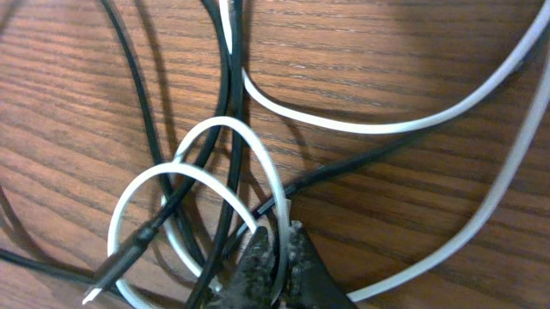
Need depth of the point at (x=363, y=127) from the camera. 10.6 cm
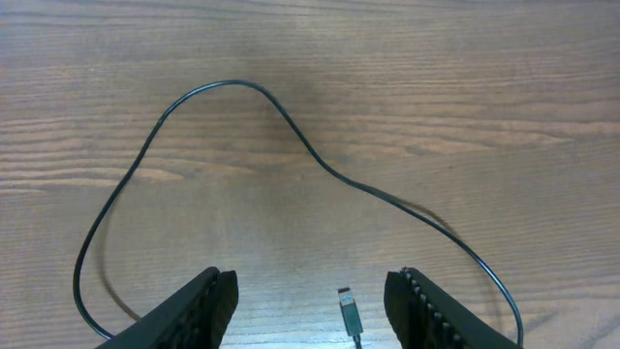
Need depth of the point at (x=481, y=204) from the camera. 34.6 cm
